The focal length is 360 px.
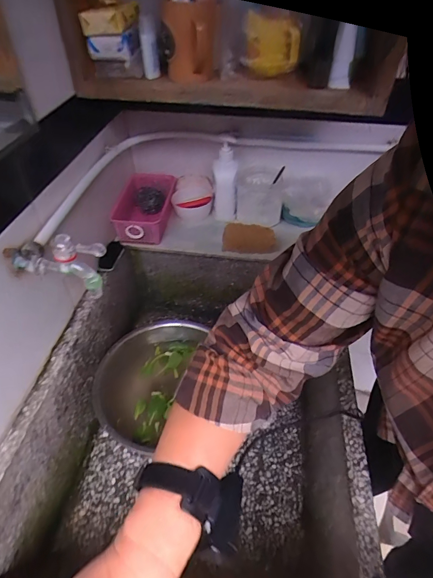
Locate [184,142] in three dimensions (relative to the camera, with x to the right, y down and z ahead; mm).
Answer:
(-71, -327, 802)

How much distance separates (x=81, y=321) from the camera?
633 mm

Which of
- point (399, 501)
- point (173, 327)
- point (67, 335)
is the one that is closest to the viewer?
point (399, 501)

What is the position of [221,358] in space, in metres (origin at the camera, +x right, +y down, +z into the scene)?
(0.004, 0.063, 0.323)

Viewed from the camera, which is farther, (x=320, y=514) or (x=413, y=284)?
(x=320, y=514)

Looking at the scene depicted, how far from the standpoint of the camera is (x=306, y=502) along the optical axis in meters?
0.61

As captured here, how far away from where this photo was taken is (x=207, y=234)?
2.669 ft

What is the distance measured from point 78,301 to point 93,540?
0.40 meters

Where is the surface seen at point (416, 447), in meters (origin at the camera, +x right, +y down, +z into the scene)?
(0.165, 0.131, 0.292)

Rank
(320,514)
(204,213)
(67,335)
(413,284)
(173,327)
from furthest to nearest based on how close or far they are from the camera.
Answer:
(204,213) → (173,327) → (67,335) → (320,514) → (413,284)

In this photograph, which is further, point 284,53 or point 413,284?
point 284,53

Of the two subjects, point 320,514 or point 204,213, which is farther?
point 204,213

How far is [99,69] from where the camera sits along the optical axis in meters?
0.55

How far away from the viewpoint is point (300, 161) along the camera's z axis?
0.80m

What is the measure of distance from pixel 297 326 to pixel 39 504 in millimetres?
496

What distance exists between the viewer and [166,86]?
58.1 cm

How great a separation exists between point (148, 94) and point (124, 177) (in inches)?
9.32

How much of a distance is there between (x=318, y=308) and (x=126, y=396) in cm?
51.3

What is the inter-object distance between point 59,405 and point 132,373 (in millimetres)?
191

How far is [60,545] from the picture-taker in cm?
56.2

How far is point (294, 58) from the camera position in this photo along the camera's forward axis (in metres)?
0.58

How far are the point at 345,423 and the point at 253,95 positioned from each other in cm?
51.8

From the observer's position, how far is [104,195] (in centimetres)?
73.0
